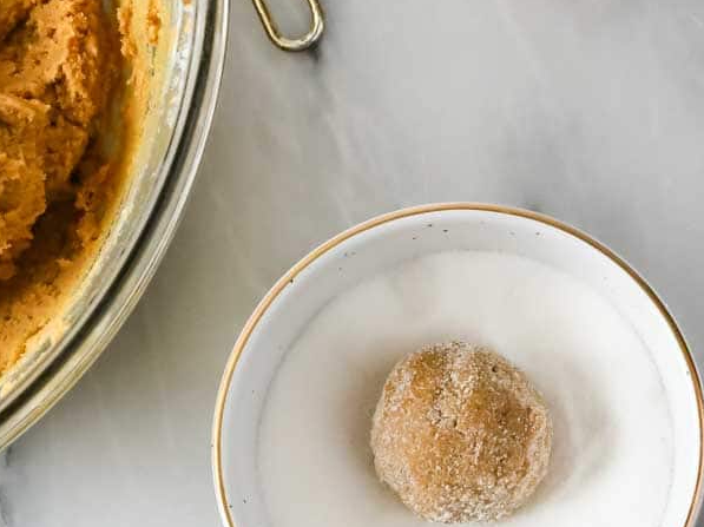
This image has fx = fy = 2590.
**Question:** Let me know the depth of the white ceramic bowl seen at (366, 267). Use metres.
**Answer:** 0.559

**Question:** Judging from the image, how far is the white ceramic bowl seen at (366, 267) from the surface at (97, 191) in metres?
**Answer:** 0.060

**Question:** If you measured straight from the surface at (563, 427) to the surface at (66, 245) with a ruler, what would you get in metres?
**Answer:** 0.114

**Question:** Distance of the surface at (392, 302) from the lens in metres?
**Answer:** 0.564

**Question:** Quick sanity check: the surface at (97, 191) more than 0.25 meters out from the camera? True or false?
**Answer:** True

**Question:** Guess how far the surface at (66, 245) is from the lens. Use metres.
**Answer:** 0.544

